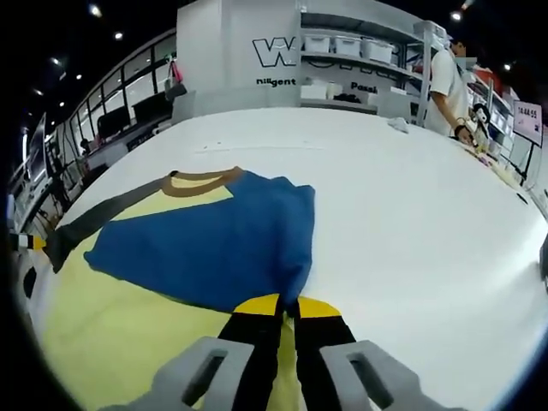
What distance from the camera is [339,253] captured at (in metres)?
0.152

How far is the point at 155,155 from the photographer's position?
1.309 feet

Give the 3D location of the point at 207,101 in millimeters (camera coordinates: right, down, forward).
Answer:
(-461, -684, 870)

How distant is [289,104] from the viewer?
2178 mm

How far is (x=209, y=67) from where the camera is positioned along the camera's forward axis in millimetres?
1646

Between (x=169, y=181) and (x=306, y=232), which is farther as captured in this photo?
(x=169, y=181)

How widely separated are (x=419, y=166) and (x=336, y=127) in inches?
10.98

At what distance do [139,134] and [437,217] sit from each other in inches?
96.79

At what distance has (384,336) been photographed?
9.1 centimetres

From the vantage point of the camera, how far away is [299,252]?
14.1cm

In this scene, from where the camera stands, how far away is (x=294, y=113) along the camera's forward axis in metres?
0.663

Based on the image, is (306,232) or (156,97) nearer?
(306,232)

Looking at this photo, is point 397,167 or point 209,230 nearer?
point 209,230

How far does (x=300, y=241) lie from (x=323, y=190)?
9.9 cm

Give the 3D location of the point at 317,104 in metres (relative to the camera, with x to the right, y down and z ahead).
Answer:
(0.355, -1.168, 1.639)

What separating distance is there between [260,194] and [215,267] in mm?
98

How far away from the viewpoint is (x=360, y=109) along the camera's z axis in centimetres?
172.9
